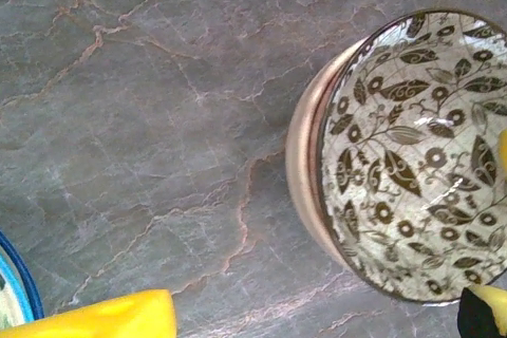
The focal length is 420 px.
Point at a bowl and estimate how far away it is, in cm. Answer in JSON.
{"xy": [419, 155], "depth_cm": 20.5}
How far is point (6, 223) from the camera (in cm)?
17.6
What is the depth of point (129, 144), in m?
0.194
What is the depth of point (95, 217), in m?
0.188
